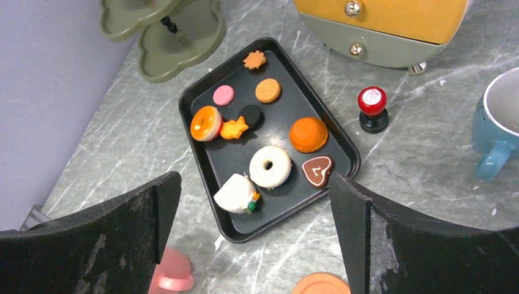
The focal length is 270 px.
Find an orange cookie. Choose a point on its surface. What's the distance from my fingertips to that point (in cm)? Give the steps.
Where the fingertips would meet: pixel (254, 179), depth ≈ 14.9 cm
Orange cookie: pixel (269, 87), depth ≈ 49.2 cm
Ahead = object depth − fingertip depth = 49.2 − 14.9 = 34.3 cm
Right of the fingertips ≈ 1.6 cm
Down from the fingertips ≈ -12.7 cm
Distance = √(ahead² + right² + down²) = √(34.3² + 1.6² + (-12.7)²) = 36.6 cm
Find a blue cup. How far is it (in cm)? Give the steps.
Position in the image: (494, 133)
Edge pixels: (495, 78), (495, 176)
Size in the image = 176 − 78 = 98 px
True size ≈ 9.9 cm
Depth = focal length × true size ÷ size in the image = 270 × 9.9 ÷ 98 = 27.3 cm
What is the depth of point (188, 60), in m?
0.61
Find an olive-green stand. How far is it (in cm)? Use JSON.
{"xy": [175, 48], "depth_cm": 65.3}
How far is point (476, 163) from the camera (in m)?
0.33
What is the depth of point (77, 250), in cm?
6.8
